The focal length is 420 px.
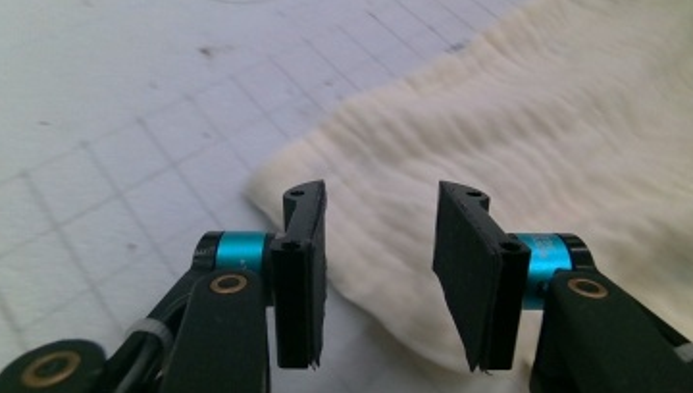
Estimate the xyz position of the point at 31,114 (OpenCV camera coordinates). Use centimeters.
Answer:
(-11.1, -2.9, 14.5)

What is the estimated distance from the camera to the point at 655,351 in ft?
0.18

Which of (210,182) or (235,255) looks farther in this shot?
(210,182)

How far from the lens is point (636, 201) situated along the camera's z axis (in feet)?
0.56

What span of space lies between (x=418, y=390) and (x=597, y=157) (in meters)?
0.13

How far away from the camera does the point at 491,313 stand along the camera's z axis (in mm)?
73

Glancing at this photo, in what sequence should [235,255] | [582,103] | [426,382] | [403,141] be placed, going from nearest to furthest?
1. [235,255]
2. [426,382]
3. [403,141]
4. [582,103]

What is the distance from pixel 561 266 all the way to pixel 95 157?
0.14 m

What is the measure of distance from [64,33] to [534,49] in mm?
215

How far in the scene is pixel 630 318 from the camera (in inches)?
2.43

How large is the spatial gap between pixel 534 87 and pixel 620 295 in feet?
0.50

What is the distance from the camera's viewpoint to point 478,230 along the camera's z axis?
81mm

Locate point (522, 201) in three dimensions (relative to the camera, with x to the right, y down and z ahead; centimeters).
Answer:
(6.8, 0.2, 16.2)

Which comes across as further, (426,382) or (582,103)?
(582,103)

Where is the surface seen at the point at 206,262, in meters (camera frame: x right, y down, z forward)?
(-0.027, 0.013, 0.081)

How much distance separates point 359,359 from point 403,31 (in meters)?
0.15

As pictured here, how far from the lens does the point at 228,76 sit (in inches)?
6.67

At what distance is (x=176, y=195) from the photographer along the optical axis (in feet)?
0.46

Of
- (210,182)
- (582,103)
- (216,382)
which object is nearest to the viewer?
(216,382)

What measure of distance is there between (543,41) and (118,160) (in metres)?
0.21

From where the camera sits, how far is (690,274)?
0.520ft

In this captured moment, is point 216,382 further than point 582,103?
No

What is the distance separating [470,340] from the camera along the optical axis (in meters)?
0.08
